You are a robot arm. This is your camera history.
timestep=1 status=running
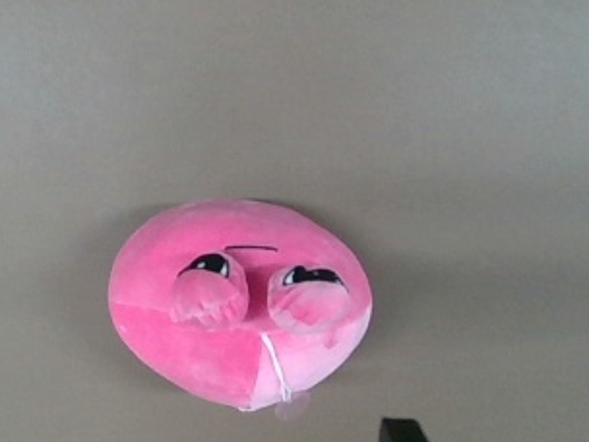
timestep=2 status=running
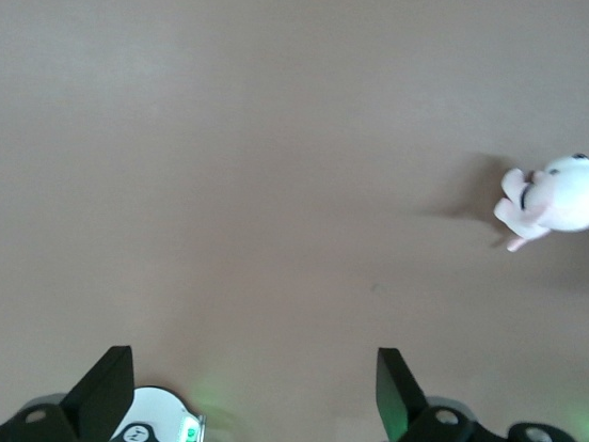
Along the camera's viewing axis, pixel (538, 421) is 35 in out.
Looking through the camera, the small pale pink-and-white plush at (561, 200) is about 24 in away.
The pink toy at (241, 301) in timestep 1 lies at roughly 17 in from the camera.
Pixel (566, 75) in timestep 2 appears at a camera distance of 28 in.
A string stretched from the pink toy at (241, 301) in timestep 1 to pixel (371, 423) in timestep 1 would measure 11 in.
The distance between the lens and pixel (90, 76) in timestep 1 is 23 in.
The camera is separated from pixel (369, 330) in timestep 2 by 31 in.
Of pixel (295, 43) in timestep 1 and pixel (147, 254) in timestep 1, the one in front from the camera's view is pixel (147, 254) in timestep 1.
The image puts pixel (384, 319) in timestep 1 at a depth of 26 in.
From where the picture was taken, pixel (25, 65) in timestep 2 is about 25 in away.
